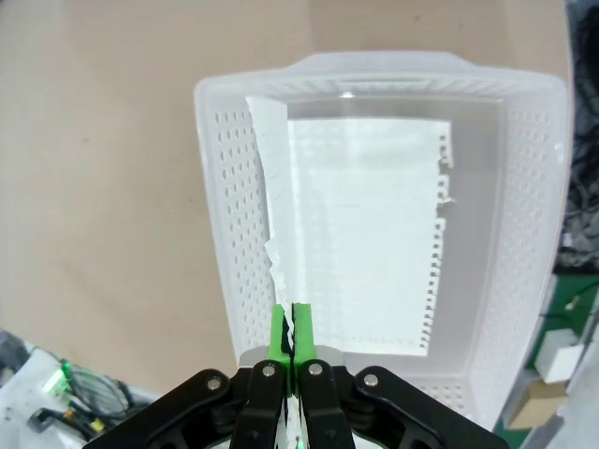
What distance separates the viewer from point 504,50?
0.621ft

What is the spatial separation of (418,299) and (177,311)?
0.242m

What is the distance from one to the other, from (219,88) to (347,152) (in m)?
0.107

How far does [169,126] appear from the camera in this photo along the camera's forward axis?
0.268m

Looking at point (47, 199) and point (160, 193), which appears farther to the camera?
point (47, 199)

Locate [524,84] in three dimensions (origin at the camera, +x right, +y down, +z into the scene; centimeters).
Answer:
(12.4, -8.2, 14.6)

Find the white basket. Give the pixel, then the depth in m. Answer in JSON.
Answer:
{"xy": [393, 103], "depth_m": 0.222}

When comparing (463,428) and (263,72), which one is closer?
(463,428)

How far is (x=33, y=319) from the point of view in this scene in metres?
0.446

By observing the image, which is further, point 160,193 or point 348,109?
point 160,193

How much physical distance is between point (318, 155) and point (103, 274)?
28.4 centimetres

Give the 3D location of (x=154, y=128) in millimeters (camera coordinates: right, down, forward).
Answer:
(-127, -92, 271)

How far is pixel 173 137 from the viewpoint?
271 millimetres

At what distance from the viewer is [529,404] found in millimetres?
947

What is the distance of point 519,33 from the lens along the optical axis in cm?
18.0

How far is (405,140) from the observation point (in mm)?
230

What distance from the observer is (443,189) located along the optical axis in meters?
0.237

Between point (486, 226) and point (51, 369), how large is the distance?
40.01 inches
